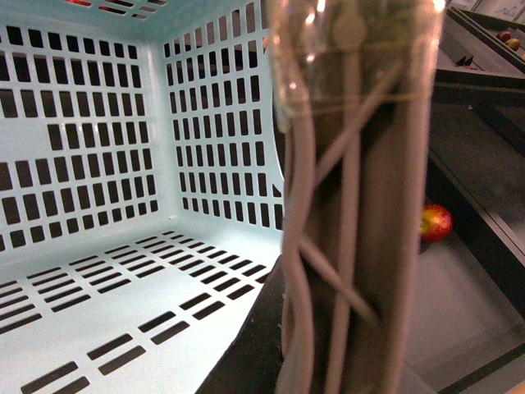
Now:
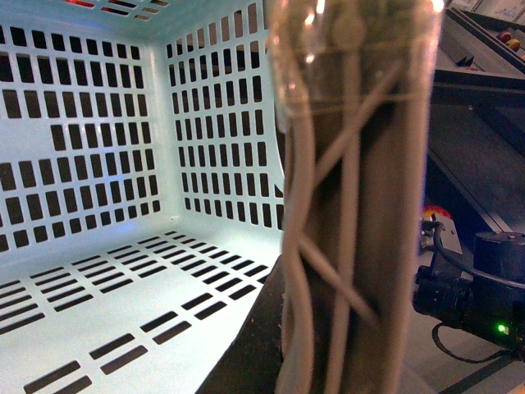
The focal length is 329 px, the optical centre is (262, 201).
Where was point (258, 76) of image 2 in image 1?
[256, 76]
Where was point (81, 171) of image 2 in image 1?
[78, 170]
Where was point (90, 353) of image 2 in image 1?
[88, 354]
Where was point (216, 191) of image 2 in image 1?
[214, 191]
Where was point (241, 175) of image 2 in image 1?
[239, 174]
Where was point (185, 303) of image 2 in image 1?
[183, 303]
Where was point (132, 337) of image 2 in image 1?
[130, 338]
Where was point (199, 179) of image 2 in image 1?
[197, 179]
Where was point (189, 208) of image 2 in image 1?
[187, 207]
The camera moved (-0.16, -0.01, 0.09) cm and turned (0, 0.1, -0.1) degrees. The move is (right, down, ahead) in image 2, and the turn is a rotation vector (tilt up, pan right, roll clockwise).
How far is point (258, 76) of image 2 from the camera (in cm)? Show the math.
Same point in image 1: (256, 76)
Lens distortion: small
With the camera's turn undone = (256, 76) rotated by (0, -0.1, 0.1) degrees = (256, 76)
Disparity in x = 256 - 258 = -2 px, too small to triangulate
Depth ≈ 28.4 cm
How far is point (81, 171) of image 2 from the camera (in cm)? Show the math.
Same point in image 1: (78, 170)
Lens distortion: small
With the camera's turn undone = (78, 170) rotated by (0, -0.1, 0.1) degrees = (77, 170)
Disparity in x = 77 - 81 = -4 px, too small to triangulate
Depth ≈ 30.4 cm
